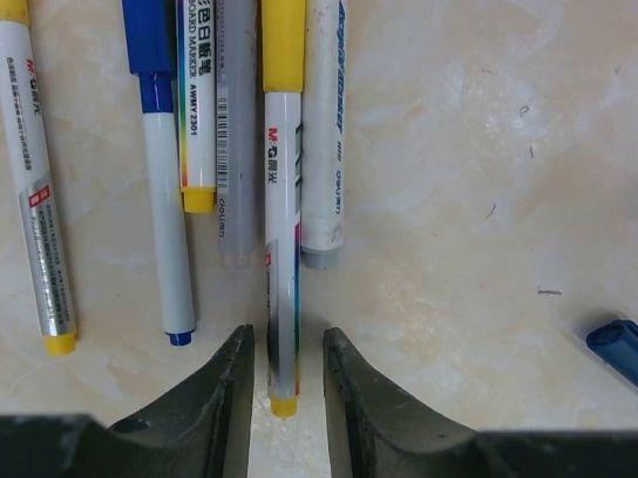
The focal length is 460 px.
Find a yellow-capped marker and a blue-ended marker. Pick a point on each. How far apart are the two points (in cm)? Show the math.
Yellow-capped marker: pixel (14, 65), depth ≈ 12.8 cm
Blue-ended marker: pixel (147, 29), depth ≈ 12.1 cm
Gap across the image ≈ 4.0 cm
Depth gap = 12.8 - 12.1 = 0.7 cm
Straight-line distance = √(gap across the image² + depth gap²) = √(4.0² + 0.7²) = 4.1 cm
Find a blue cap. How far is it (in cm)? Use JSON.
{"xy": [618, 342], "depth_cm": 13.5}
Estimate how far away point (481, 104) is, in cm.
13.1
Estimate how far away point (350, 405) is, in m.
0.09
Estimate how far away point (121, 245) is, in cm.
14.9
